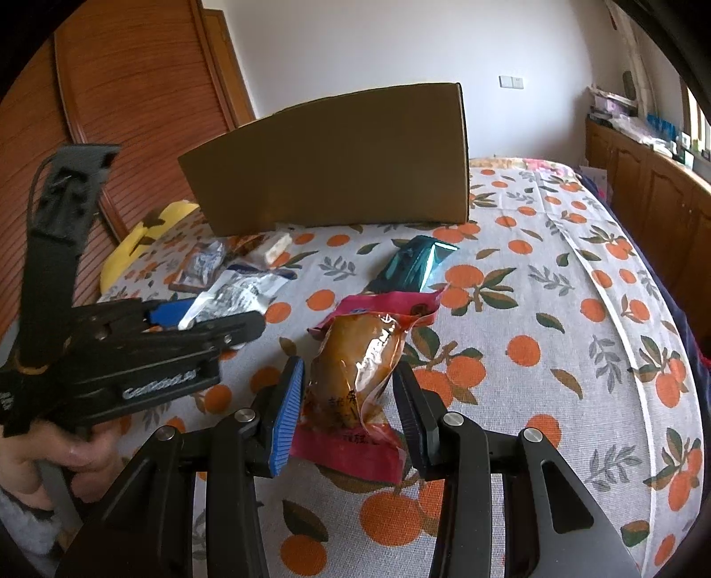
| distance camera to the brown snack pack located at (x=355, y=360) | 10.9 cm |
| point-to-point distance the surface at (x=448, y=432)–the brown snack pack located at (x=355, y=360) | 4.9 cm |
| nearer item, the surface at (x=448, y=432) vs the sheet located at (x=533, y=400) | the surface at (x=448, y=432) |
